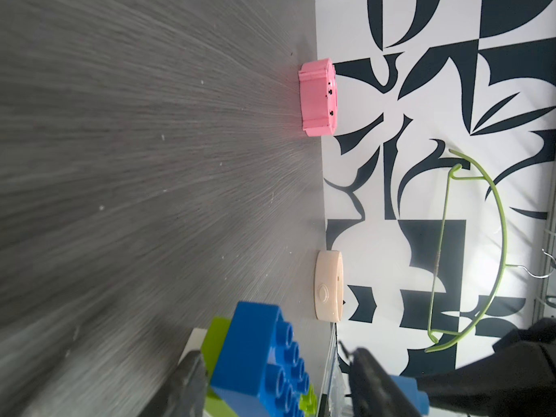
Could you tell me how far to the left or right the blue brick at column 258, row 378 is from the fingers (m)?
left 0.005 m
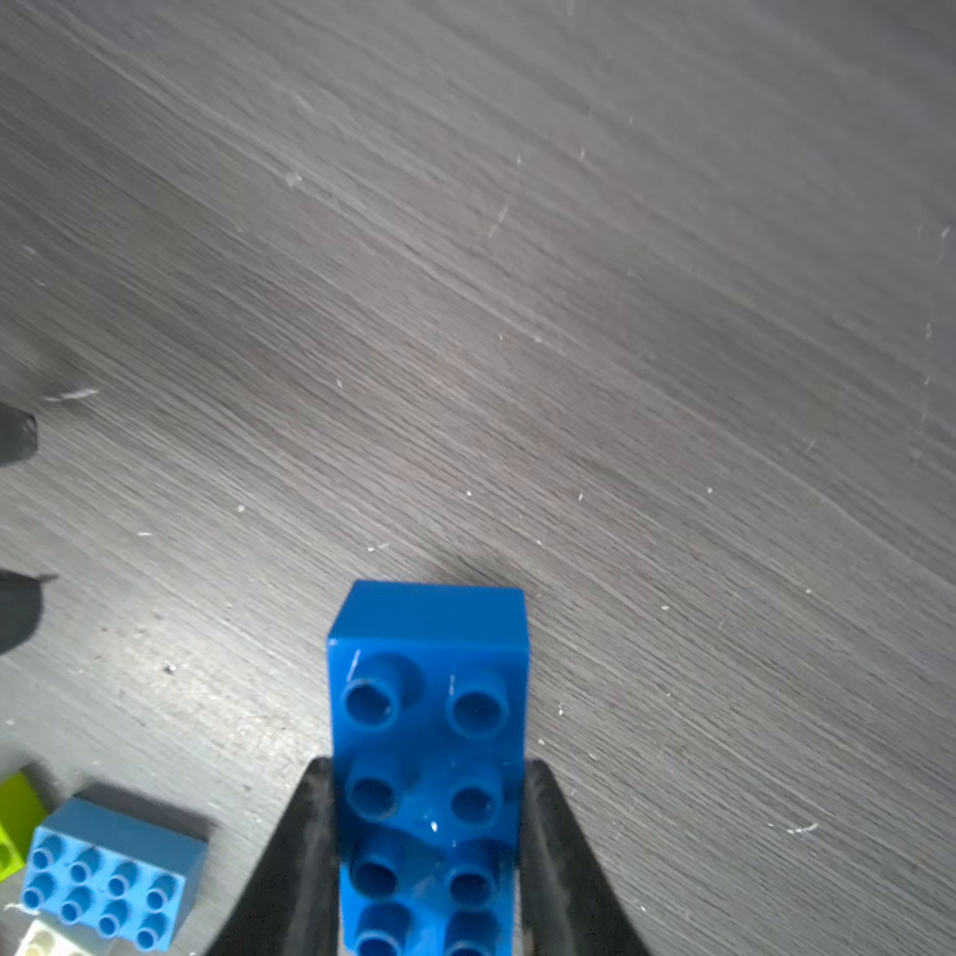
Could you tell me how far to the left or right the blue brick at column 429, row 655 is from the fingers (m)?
left 0.009 m
